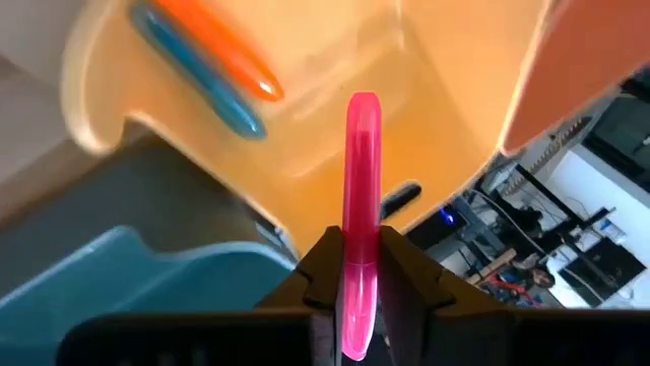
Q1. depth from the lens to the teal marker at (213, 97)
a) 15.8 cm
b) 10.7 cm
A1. a

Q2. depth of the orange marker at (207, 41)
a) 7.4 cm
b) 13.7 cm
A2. b

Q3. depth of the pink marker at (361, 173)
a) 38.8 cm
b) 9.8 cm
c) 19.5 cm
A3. b

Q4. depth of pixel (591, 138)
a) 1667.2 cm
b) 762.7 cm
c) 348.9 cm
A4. c

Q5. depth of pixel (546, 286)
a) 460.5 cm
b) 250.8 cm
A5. b

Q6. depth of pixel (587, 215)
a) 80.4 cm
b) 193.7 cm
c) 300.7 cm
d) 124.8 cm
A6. c

